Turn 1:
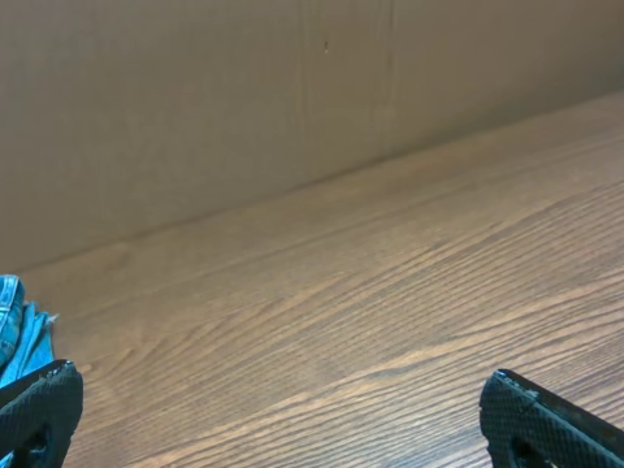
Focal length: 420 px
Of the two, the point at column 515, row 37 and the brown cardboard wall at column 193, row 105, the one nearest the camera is the brown cardboard wall at column 193, row 105.
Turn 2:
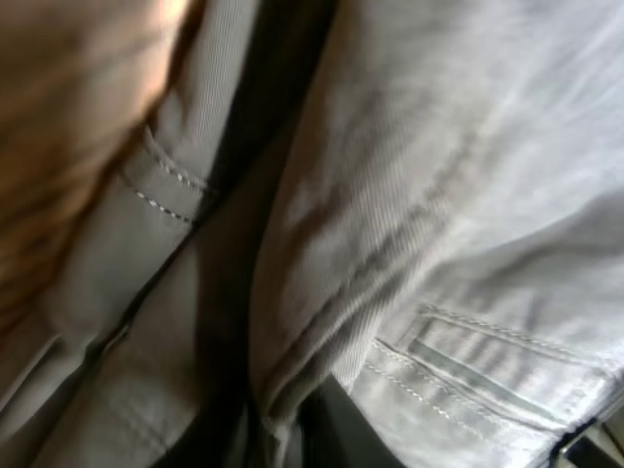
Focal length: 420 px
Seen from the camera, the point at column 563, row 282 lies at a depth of 15.4 cm.
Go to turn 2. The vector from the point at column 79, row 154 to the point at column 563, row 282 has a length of 15.7 cm.
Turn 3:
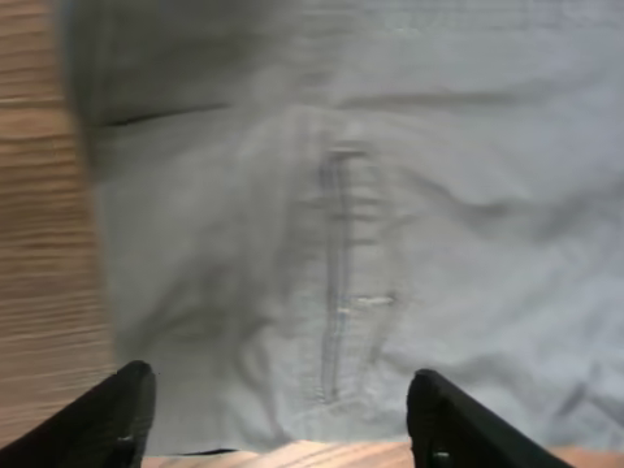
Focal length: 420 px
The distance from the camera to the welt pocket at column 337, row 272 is 21.1 cm.
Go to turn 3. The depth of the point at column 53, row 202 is 16.6 cm.
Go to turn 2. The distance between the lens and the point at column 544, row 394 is 15.1 cm.
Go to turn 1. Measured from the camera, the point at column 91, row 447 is 28.9 cm away.
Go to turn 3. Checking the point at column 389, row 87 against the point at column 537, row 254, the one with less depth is the point at column 389, row 87.
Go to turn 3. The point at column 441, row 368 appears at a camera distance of 25.0 cm.
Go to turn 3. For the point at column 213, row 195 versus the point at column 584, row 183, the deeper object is the point at column 584, row 183.
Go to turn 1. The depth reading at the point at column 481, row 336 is 33.1 cm.
